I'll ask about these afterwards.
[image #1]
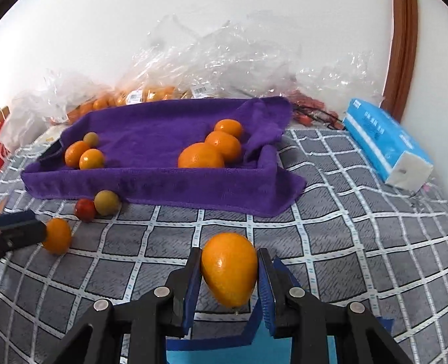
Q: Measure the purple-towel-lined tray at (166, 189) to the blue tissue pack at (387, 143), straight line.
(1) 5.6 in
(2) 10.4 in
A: 2
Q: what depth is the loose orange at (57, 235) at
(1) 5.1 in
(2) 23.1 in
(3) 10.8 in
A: 1
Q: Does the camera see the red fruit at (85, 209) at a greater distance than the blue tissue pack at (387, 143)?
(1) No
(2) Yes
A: 1
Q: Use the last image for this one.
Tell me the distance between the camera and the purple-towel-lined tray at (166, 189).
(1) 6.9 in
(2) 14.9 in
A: 1
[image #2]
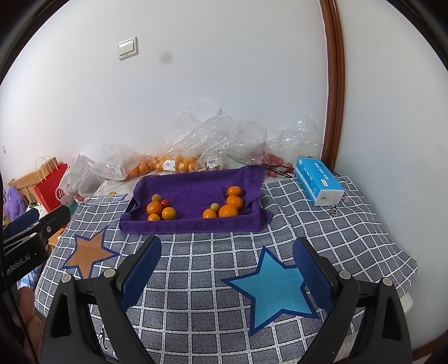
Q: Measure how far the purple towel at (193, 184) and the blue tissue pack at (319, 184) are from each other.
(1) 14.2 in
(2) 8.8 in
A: 1
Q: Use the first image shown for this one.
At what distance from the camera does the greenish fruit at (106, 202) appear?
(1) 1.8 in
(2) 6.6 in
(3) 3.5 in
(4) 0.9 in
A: 2
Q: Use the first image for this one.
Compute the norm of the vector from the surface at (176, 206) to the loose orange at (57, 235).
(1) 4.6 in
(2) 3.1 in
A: 1
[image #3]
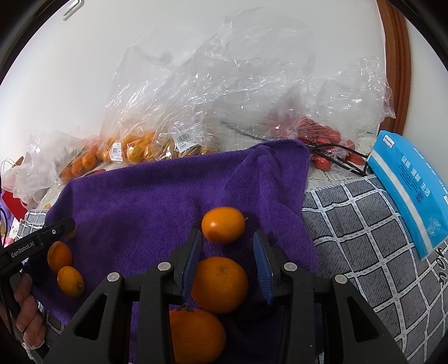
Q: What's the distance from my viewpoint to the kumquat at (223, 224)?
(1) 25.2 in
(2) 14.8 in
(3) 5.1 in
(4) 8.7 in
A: 3
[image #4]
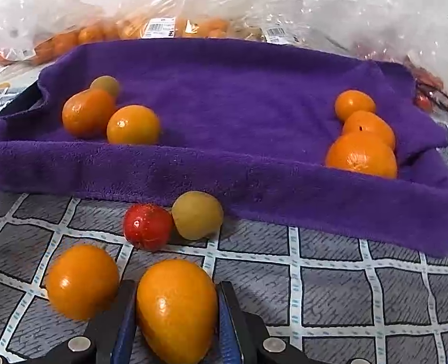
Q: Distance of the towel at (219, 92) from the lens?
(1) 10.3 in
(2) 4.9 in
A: 1
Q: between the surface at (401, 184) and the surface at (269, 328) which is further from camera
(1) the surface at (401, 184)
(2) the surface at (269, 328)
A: 1
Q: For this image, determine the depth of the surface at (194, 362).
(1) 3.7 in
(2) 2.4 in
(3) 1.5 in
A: 1
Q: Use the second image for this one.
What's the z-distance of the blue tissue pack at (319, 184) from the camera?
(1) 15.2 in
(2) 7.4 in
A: 1
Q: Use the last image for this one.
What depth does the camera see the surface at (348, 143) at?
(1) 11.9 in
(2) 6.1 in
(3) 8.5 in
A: 2
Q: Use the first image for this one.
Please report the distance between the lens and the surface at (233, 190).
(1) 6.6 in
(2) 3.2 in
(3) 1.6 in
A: 1
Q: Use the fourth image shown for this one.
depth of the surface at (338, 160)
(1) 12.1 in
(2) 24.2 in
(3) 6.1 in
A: 3
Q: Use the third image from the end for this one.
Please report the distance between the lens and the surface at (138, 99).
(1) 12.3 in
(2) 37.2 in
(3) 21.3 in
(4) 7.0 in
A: 3
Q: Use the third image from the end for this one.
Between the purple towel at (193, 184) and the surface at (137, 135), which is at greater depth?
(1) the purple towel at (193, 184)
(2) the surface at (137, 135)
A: 2
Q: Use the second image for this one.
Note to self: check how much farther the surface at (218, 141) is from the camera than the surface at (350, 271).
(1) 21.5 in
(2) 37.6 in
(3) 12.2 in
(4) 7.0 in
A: 3
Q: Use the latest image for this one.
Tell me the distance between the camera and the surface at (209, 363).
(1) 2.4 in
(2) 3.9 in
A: 2
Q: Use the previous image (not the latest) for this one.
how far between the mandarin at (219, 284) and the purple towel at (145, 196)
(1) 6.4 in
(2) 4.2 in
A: 1
